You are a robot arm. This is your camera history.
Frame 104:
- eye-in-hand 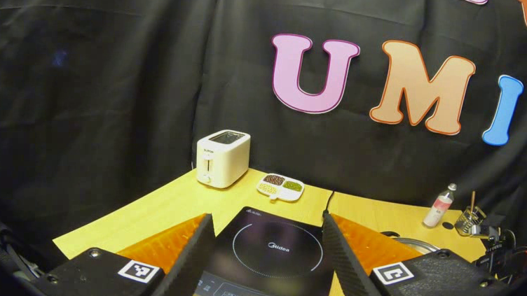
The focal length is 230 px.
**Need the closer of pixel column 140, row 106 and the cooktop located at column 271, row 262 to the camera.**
cooktop located at column 271, row 262

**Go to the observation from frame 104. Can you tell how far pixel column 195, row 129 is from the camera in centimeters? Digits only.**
94.1

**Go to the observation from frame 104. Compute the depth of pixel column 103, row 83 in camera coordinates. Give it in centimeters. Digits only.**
55.8

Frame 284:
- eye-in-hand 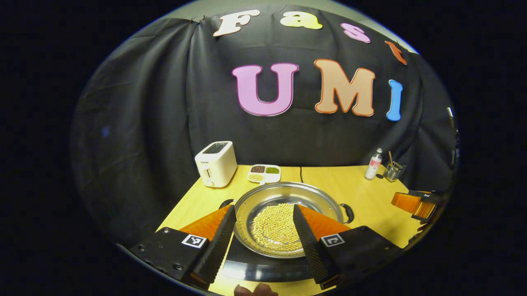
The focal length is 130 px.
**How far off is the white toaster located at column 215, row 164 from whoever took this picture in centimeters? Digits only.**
47.3

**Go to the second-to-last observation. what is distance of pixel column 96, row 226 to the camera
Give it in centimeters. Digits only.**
39.3

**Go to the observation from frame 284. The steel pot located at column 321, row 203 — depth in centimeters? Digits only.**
34.2

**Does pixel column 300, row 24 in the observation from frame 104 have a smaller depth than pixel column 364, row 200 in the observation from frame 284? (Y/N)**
N

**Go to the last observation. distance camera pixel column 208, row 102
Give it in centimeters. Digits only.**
59.7

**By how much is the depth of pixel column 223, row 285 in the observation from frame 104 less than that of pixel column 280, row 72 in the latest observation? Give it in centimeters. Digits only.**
18.0

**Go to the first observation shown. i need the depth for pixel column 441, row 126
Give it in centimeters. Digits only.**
57.9

